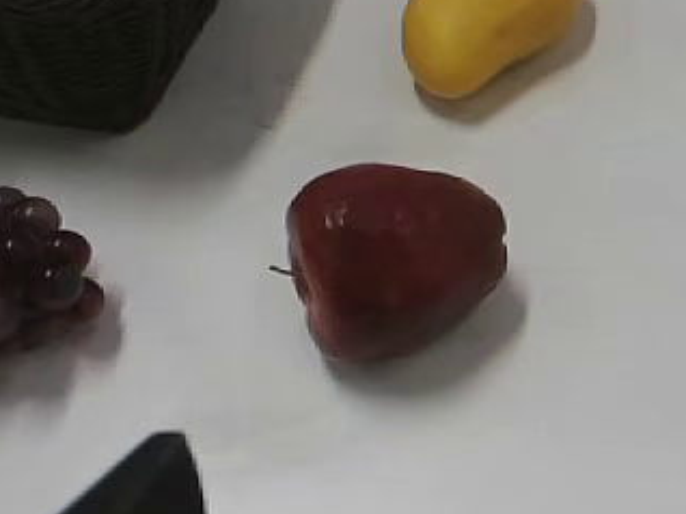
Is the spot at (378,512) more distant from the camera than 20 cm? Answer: Yes
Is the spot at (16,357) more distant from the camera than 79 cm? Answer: No
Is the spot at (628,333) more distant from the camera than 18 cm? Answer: Yes
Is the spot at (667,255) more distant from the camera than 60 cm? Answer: No
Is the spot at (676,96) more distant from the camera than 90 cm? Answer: No
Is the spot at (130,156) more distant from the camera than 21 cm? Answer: Yes
